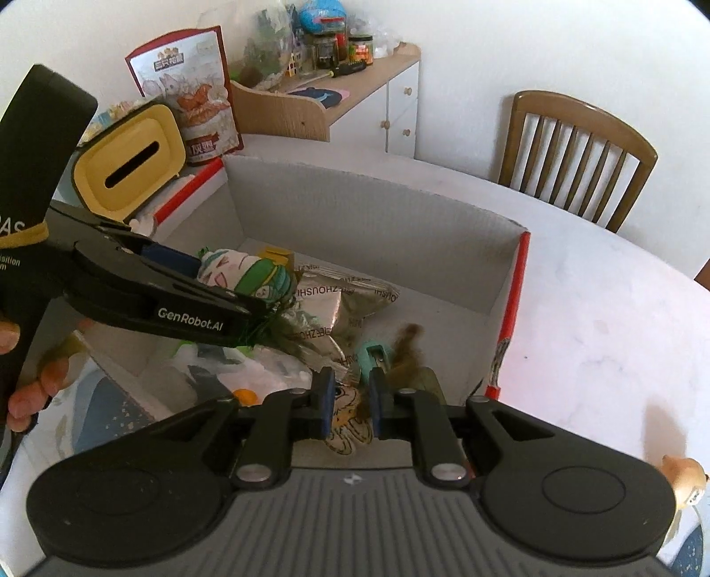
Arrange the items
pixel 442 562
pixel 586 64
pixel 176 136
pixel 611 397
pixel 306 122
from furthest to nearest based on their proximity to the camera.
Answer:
pixel 586 64, pixel 306 122, pixel 176 136, pixel 611 397, pixel 442 562

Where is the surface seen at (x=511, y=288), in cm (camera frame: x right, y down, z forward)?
(9.3, -0.4, 17.8)

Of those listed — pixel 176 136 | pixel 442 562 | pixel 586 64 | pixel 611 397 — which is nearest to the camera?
pixel 442 562

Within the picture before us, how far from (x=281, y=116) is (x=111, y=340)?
0.444 metres

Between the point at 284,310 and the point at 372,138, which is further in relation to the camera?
the point at 372,138

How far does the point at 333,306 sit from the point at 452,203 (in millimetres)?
115

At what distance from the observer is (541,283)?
1.008 ft

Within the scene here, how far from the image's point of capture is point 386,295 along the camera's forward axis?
0.900 feet

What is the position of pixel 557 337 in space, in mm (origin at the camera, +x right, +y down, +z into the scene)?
(194, 39, 269)

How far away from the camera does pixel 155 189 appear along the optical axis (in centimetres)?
40.6

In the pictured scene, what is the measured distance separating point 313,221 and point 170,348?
0.595ft

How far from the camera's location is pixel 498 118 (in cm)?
85.1

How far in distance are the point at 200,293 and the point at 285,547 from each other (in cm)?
12.2

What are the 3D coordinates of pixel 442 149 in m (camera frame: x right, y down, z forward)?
(0.310, -0.504, 1.032)

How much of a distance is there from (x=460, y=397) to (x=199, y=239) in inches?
10.64

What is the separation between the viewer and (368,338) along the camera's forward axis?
0.279 m

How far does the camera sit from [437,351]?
0.268 meters

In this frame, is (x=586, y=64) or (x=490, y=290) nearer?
(x=490, y=290)

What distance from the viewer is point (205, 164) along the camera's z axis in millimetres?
477

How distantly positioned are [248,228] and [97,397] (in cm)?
24.4

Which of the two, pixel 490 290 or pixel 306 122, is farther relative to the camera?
pixel 306 122

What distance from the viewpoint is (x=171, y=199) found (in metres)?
0.246

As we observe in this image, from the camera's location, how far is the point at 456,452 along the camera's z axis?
63mm
